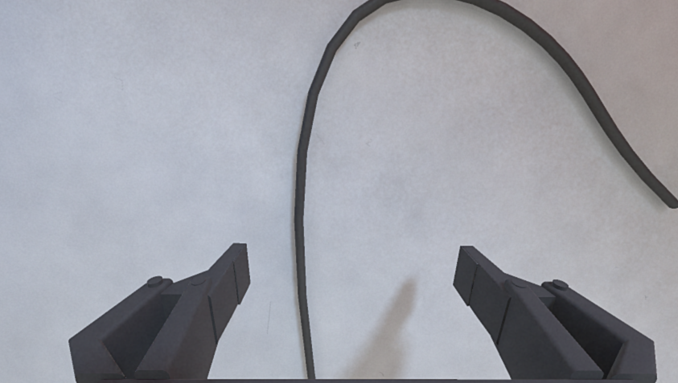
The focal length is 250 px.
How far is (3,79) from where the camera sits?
11.5 cm

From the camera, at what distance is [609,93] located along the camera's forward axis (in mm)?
134

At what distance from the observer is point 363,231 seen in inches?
5.70

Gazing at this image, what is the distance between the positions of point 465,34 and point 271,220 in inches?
5.31

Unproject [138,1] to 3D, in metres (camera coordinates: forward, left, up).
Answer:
(0.111, 0.087, 0.083)

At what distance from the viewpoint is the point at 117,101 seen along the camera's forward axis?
0.120 metres

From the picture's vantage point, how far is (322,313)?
0.157 metres

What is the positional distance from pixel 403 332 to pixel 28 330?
0.729 ft

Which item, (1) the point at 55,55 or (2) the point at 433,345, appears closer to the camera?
(1) the point at 55,55

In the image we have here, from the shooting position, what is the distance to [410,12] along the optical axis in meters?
0.118

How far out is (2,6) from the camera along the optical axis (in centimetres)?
10.8

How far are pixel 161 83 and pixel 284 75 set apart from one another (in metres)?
0.057

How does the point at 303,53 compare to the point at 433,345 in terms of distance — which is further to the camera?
the point at 433,345

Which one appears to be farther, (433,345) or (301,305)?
(433,345)

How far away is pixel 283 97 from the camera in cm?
12.4

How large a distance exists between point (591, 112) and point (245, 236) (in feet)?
0.649

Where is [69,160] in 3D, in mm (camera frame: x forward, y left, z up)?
(125, 133, 15)

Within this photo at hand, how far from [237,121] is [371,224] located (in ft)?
0.290

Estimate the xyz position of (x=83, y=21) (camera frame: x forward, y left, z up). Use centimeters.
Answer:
(11.1, 11.2, 7.4)

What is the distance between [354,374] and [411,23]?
0.688 ft

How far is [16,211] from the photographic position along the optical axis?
130 mm
